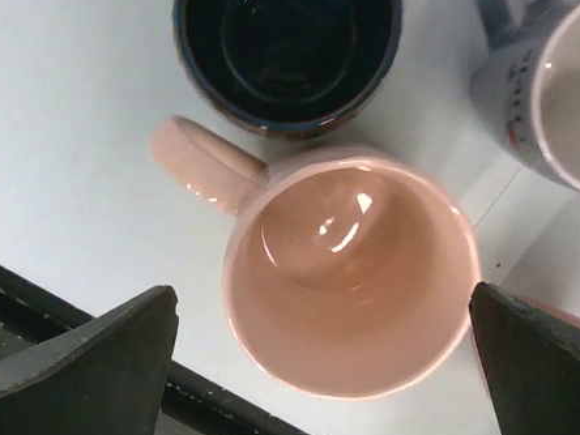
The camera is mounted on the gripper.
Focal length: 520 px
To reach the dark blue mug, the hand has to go left.
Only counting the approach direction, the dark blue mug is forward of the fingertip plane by 13.3 centimeters.
